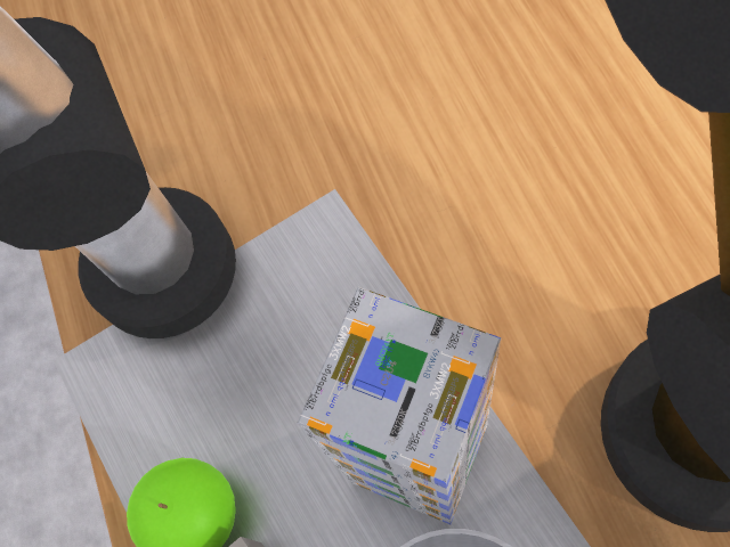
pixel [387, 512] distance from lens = 0.545 m.
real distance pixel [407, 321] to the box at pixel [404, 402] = 0.038 m.
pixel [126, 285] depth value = 0.571 m.
